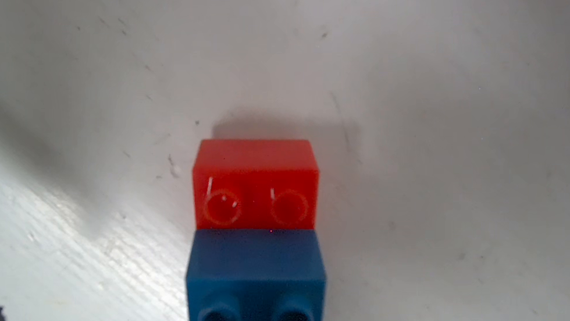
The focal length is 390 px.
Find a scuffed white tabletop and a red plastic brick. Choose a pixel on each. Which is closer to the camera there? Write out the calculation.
Scuffed white tabletop: pixel (536, 150), depth ≈ 11.7 cm
Red plastic brick: pixel (255, 177), depth ≈ 9.2 cm
Comparison: 9.2 < 11.7
Closer to the camera: red plastic brick
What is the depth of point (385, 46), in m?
0.108
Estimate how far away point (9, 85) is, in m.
0.109
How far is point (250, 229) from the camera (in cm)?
9.5
